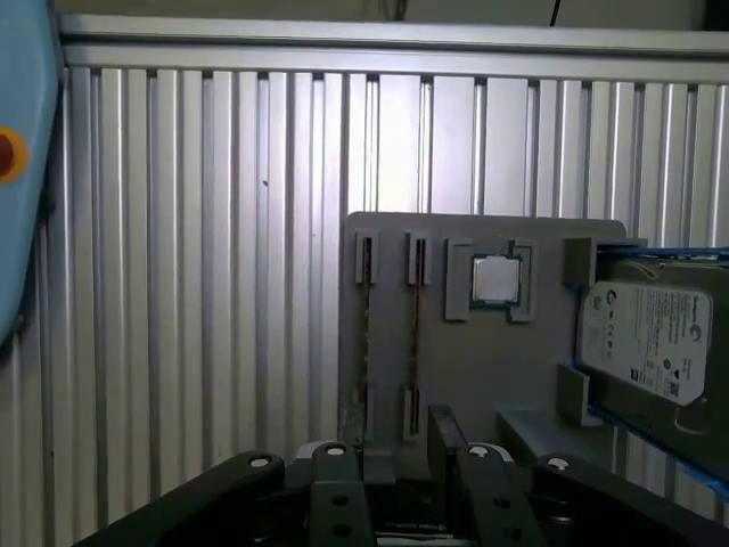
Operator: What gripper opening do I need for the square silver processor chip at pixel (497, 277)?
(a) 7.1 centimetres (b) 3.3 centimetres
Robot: (b) 3.3 centimetres
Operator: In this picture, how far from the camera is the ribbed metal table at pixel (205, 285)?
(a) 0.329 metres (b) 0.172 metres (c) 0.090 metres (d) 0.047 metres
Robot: (a) 0.329 metres
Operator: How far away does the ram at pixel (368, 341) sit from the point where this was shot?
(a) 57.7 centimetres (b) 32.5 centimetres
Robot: (b) 32.5 centimetres
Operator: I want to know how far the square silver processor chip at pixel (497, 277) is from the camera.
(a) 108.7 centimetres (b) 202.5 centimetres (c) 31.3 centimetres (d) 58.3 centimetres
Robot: (c) 31.3 centimetres
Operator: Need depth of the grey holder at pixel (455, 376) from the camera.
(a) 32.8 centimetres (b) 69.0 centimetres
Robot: (a) 32.8 centimetres
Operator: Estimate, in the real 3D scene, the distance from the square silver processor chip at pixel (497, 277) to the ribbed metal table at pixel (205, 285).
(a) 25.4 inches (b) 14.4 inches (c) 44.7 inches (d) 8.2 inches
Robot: (d) 8.2 inches
